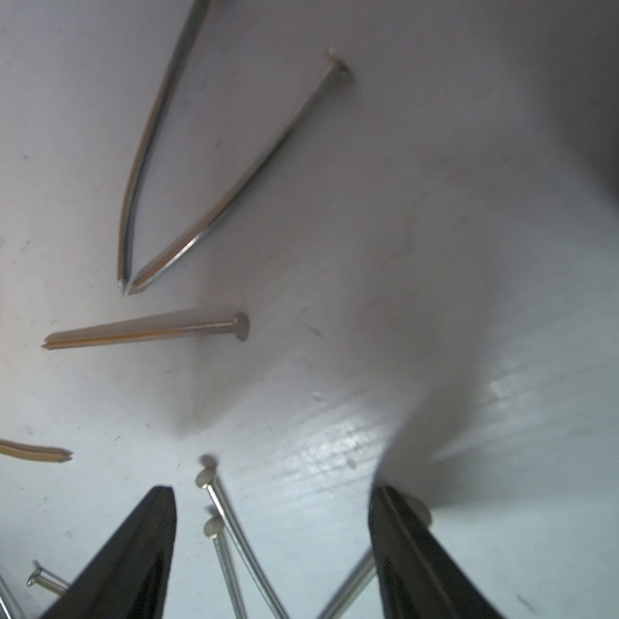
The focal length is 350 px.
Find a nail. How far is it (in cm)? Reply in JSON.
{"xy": [337, 69], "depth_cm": 7.0}
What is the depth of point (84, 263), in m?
0.103
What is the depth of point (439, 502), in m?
0.095
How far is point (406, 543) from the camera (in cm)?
7.3
